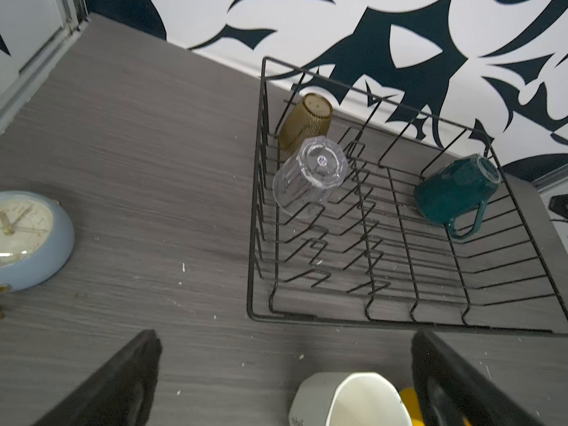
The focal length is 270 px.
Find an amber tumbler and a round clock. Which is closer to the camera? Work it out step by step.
Amber tumbler: at (309, 120), depth ≈ 39.0 cm
Round clock: at (7, 236), depth ≈ 24.3 cm
Compare the depths: 24.3 < 39.0
Answer: round clock
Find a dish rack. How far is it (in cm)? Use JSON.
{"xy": [365, 266], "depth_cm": 42.4}
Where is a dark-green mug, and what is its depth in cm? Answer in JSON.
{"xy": [458, 190], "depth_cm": 43.4}
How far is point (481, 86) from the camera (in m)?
0.573
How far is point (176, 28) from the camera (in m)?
0.511
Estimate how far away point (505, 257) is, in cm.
56.2
